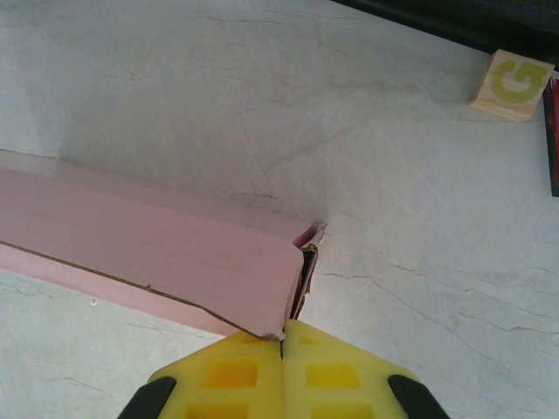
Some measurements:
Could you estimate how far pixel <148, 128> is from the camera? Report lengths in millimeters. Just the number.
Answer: 240
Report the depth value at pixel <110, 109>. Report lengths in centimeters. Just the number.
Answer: 24
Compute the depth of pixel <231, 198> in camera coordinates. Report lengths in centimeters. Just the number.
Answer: 23
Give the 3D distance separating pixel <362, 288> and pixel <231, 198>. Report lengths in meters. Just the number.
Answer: 0.11
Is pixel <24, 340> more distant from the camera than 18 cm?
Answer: Yes
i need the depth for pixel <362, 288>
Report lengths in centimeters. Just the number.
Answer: 22
